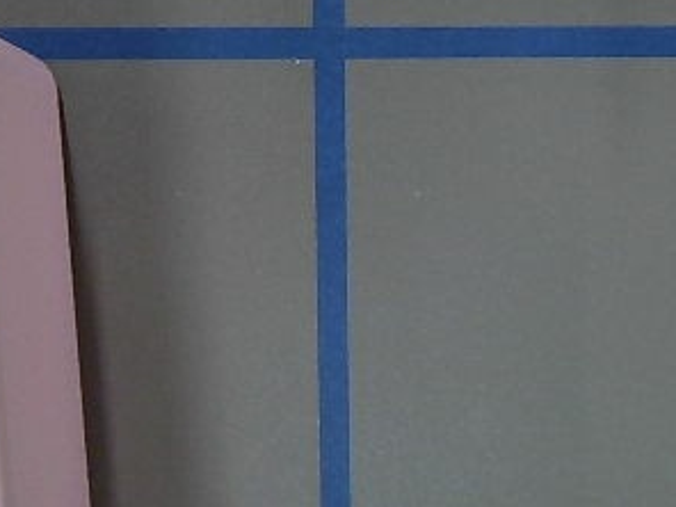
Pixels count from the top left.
Report the depth value at pixel (572, 460).
About 35.3 cm
Please tell me the depth of pixel (188, 341) as seen from the camera.
About 35.3 cm
Please tell me the depth of pixel (656, 74) as seen from the camera.
About 33.7 cm
Tell me the distance from the viewpoint to pixel (551, 142).
About 34.1 cm
Estimate the distance from the camera to pixel (361, 407).
About 35.3 cm
At what distance from the camera does pixel (302, 400) appear?
About 35.4 cm
Looking at this photo, what's the depth of pixel (393, 174)?
About 34.4 cm
